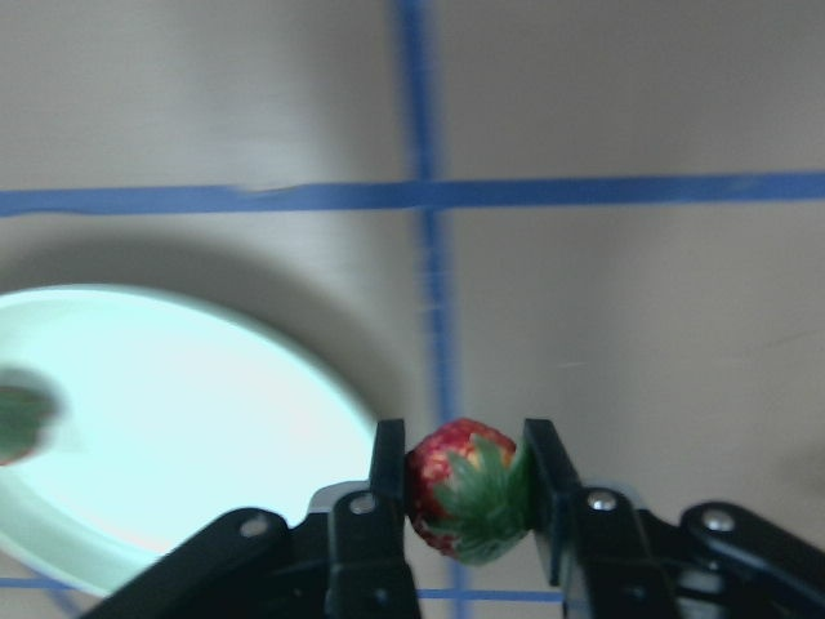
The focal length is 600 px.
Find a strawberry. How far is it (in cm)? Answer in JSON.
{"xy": [468, 482], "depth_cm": 12.9}
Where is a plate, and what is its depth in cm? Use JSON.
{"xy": [196, 415], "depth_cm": 24.8}
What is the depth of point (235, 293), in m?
0.219
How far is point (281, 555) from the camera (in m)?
0.104
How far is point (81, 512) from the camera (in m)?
0.286
